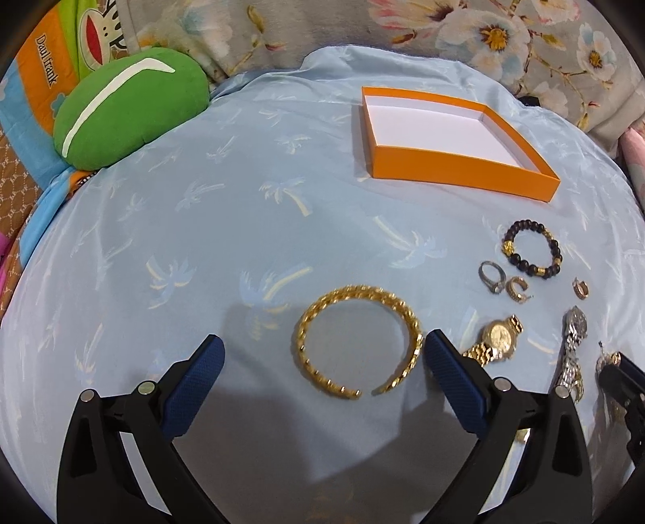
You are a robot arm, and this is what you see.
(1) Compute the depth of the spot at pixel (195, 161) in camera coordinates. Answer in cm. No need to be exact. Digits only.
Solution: 24
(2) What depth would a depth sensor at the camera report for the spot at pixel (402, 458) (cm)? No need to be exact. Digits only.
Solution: 8
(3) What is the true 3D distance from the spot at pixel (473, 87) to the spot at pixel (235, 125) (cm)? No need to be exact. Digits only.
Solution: 42
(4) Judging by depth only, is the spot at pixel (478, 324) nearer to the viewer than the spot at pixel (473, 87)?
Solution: yes
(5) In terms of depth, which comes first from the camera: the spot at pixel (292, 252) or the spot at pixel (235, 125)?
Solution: spot at pixel (292, 252)
